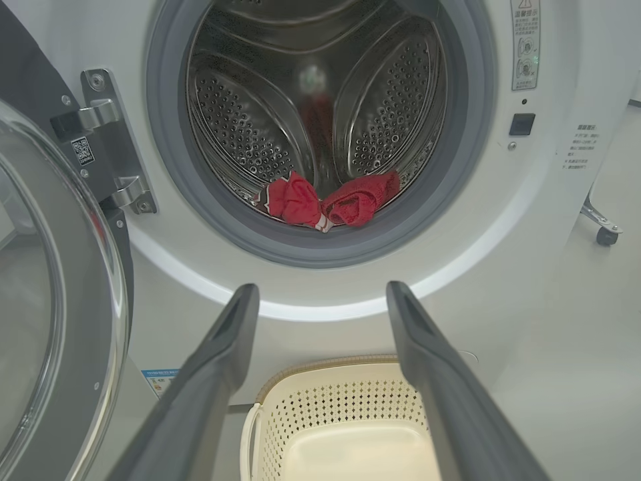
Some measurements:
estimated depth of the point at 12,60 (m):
0.183
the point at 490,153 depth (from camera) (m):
0.320
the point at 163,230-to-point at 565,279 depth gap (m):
0.434
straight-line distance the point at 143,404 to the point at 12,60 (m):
0.515
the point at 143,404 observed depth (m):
0.524
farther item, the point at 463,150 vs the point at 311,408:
point at 311,408
